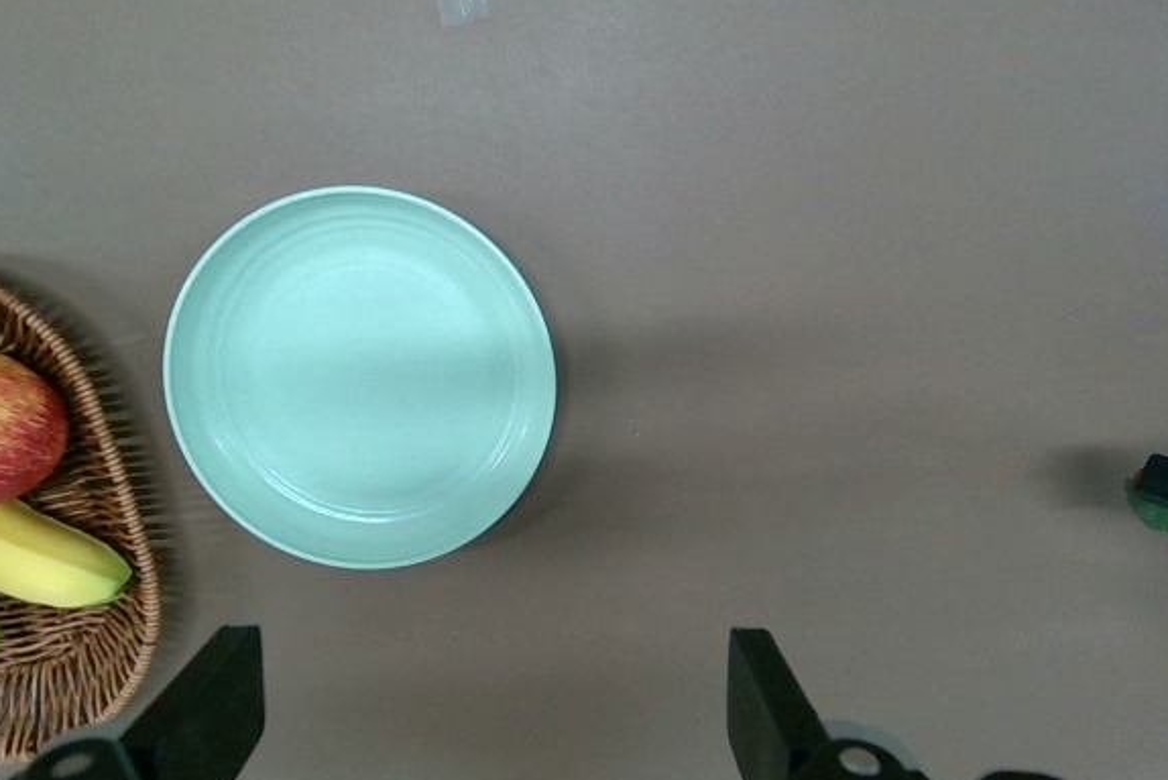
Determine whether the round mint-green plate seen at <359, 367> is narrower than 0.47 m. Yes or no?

yes

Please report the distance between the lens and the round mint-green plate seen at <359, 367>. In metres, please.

0.415

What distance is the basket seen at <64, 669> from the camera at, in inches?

17.3

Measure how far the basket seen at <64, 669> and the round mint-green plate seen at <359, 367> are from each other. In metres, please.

0.244

